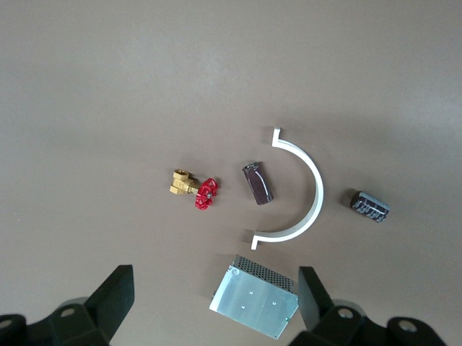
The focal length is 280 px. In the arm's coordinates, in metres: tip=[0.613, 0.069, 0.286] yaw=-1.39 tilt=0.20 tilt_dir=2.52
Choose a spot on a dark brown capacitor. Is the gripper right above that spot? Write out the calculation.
Dark brown capacitor: at (253, 171)
Spot straight below the gripper: (252, 176)
Gap right in the picture ≈ 0.002 m
Gap up in the picture ≈ 0.009 m
Picture right, in the arm's axes = (cos(yaw), sin(yaw)) = (cos(-1.39), sin(-1.39)) = (0.180, -0.984)
Picture up, in the arm's axes = (-sin(yaw), cos(yaw)) = (0.984, 0.180)
Move = gap right · picture right + gap up · picture up = 0.002 · (0.180, -0.984) + 0.009 · (0.984, 0.180) = (0.009, 0.000) m
Goal = tip + move = (0.613, 0.069) + (0.009, 0.000) = (0.622, 0.069) m
Length of the move = √(0.009² + 0.000²) = 0.009 m
Lined up (within 0.02 m)? 0.009 < 0.02, so yes
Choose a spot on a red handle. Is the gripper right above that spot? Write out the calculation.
Red handle: at (207, 190)
Spot straight below the gripper: (252, 176)
Gap right in the picture ≈ -0.066 m
Gap up in the picture ≈ -0.018 m
Picture right, in the arm's axes = (cos(yaw), sin(yaw)) = (cos(-1.39), sin(-1.39)) = (0.180, -0.984)
Picture up, in the arm's axes = (-sin(yaw), cos(yaw)) = (0.984, 0.180)
Move = gap right · picture right + gap up · picture up = -0.066 · (0.180, -0.984) + (-0.018) · (0.984, 0.180) = (-0.030, 0.062) m
Goal = tip + move = (0.613, 0.069) + (-0.030, 0.062) = (0.583, 0.131) m
Length of the move = √((-0.030)² + 0.062²) = 0.069 m
Lined up (within 0.02 m)? 0.069 ≥ 0.02, so no
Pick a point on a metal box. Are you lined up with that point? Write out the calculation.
Metal box: at (254, 295)
Spot straight below the gripper: (252, 176)
Gap right in the picture ≈ 0.004 m
Gap up in the picture ≈ -0.200 m
Picture right, in the arm's axes = (cos(yaw), sin(yaw)) = (cos(-1.39), sin(-1.39)) = (0.180, -0.984)
Picture up, in the arm's axes = (-sin(yaw), cos(yaw)) = (0.984, 0.180)
Move = gap right · picture right + gap up · picture up = 0.004 · (0.180, -0.984) + (-0.200) · (0.984, 0.180) = (-0.196, -0.040) m
Goal = tip + move = (0.613, 0.069) + (-0.196, -0.040) = (0.417, 0.029) m
Length of the move = √((-0.196)² + (-0.040)²) = 0.200 m
Lined up (within 0.02 m)? 0.200 ≥ 0.02, so no
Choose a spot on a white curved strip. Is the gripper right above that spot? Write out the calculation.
White curved strip: at (271, 237)
Spot straight below the gripper: (252, 176)
Gap right in the picture ≈ 0.030 m
Gap up in the picture ≈ -0.100 m
Picture right, in the arm's axes = (cos(yaw), sin(yaw)) = (cos(-1.39), sin(-1.39)) = (0.180, -0.984)
Picture up, in the arm's axes = (-sin(yaw), cos(yaw)) = (0.984, 0.180)
Move = gap right · picture right + gap up · picture up = 0.030 · (0.180, -0.984) + (-0.100) · (0.984, 0.180) = (-0.093, -0.048) m
Goal = tip + move = (0.613, 0.069) + (-0.093, -0.048) = (0.520, 0.021) m
Length of the move = √((-0.093)² + (-0.048)²) = 0.105 m
Lined up (within 0.02 m)? 0.105 ≥ 0.02, so no
